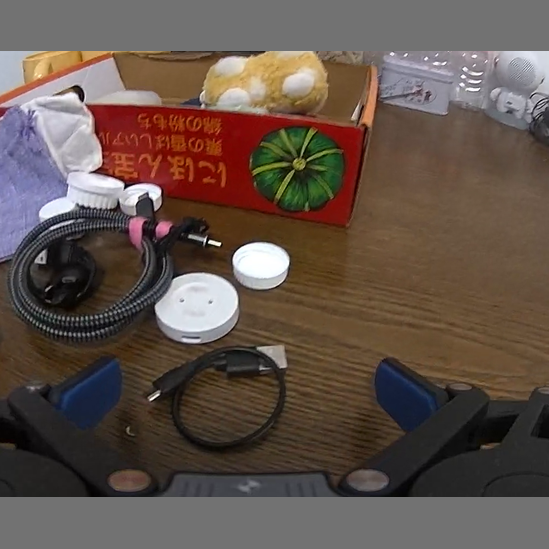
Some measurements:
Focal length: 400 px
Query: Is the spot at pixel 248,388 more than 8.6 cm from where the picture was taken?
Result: Yes
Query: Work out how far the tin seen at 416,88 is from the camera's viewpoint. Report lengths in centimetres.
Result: 50
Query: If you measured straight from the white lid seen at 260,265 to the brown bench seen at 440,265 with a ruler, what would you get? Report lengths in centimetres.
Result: 11
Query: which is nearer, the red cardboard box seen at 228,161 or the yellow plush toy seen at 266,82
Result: red cardboard box
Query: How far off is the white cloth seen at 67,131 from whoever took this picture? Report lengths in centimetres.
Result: 25
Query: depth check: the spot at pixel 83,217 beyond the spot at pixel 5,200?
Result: No
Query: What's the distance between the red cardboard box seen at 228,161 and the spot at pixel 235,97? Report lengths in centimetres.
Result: 7
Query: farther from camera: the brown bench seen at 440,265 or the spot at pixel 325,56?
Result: spot at pixel 325,56
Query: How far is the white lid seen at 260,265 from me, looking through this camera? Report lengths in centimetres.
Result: 21
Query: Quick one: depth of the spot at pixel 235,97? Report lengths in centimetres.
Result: 28
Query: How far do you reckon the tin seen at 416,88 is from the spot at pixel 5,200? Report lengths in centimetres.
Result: 52
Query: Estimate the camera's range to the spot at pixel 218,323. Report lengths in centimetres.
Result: 18
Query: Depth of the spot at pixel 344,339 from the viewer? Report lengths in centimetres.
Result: 19
